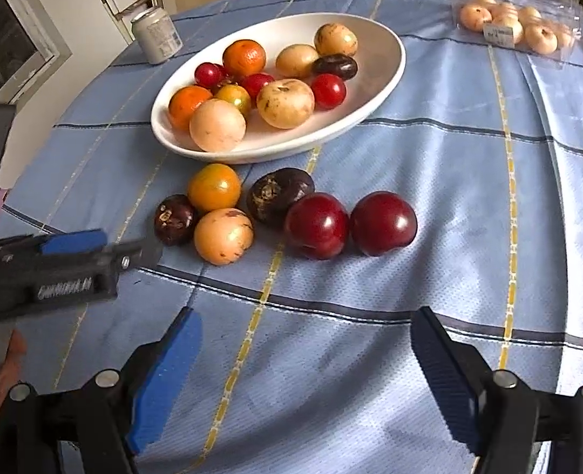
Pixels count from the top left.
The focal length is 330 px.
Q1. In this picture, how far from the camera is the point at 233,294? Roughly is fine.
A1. 217 mm

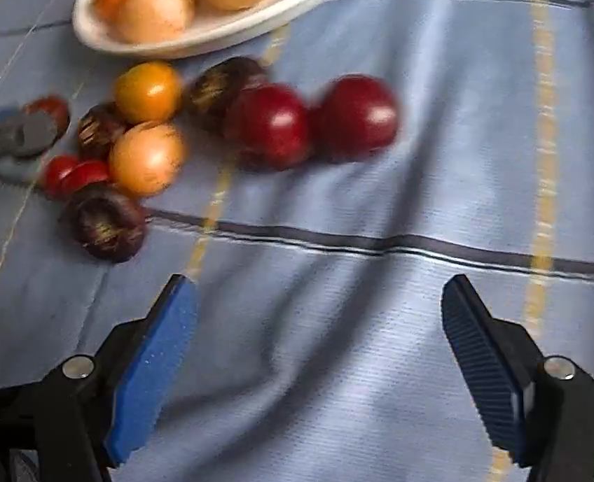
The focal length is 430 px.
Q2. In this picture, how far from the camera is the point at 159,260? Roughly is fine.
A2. 210 mm

